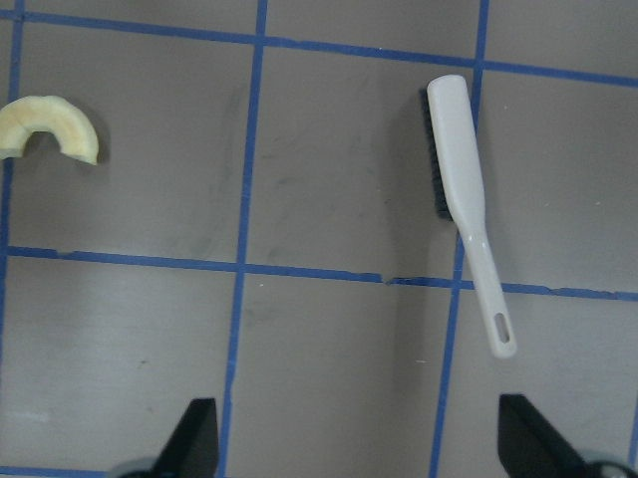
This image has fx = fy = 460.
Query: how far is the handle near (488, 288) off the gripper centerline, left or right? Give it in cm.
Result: 15.3 cm right
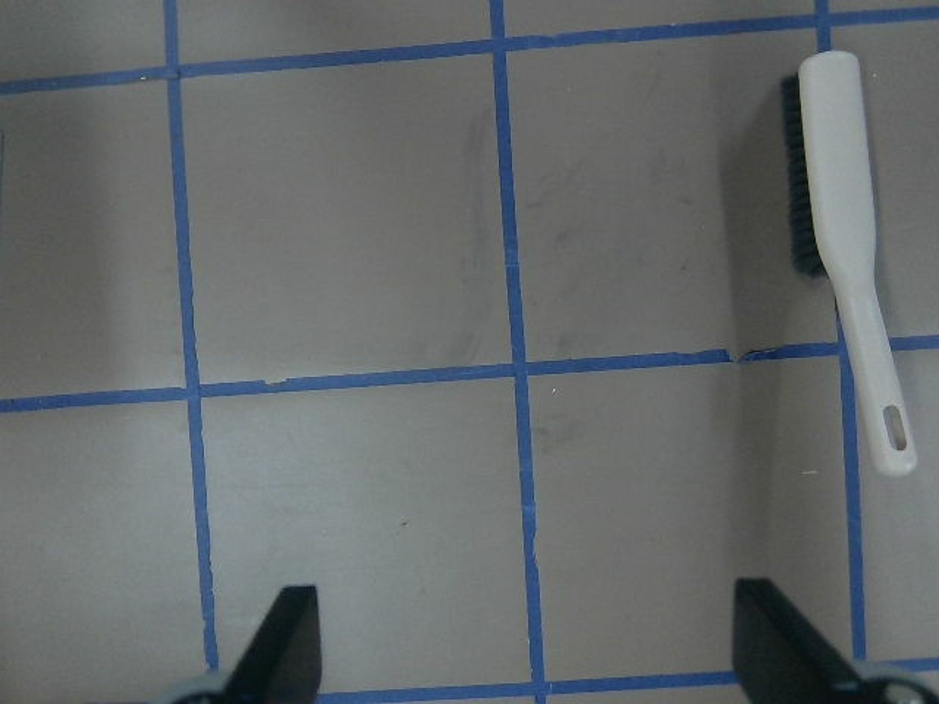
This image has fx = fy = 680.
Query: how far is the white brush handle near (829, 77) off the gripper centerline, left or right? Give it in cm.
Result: 22.5 cm right
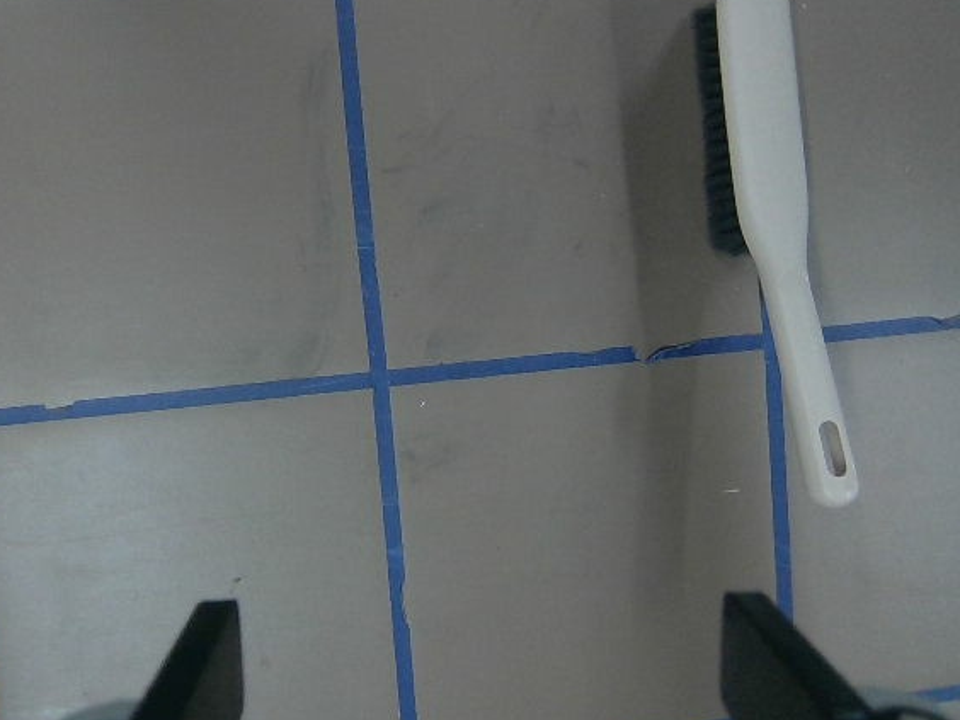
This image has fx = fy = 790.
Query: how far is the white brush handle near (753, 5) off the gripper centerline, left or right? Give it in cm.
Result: 16.6 cm right
